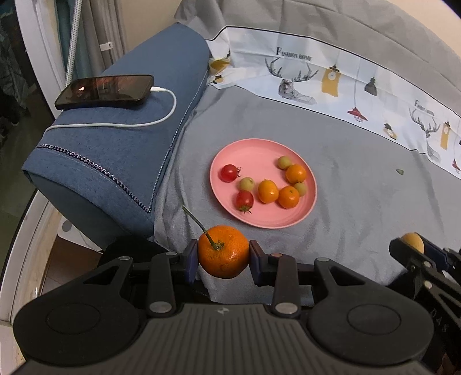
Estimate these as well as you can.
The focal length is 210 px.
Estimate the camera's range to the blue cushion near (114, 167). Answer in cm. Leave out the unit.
23.3

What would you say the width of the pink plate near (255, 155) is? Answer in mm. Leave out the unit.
198

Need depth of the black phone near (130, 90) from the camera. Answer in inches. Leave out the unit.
10.5

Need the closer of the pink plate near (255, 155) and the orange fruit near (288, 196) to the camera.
orange fruit

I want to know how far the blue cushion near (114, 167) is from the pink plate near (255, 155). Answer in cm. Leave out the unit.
27.6

